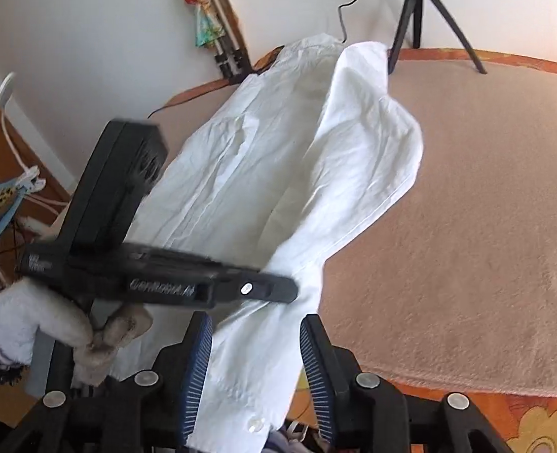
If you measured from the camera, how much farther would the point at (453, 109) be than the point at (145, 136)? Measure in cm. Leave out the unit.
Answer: 18.6
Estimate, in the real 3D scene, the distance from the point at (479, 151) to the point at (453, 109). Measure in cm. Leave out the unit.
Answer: 9.4
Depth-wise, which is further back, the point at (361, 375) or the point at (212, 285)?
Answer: point at (212, 285)
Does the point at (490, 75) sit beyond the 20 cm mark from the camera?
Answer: yes
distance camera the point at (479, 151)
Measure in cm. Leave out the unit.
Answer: 28.3
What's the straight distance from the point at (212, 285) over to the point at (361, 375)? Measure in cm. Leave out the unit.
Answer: 9.8
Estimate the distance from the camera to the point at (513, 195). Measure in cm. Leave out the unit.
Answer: 23.4
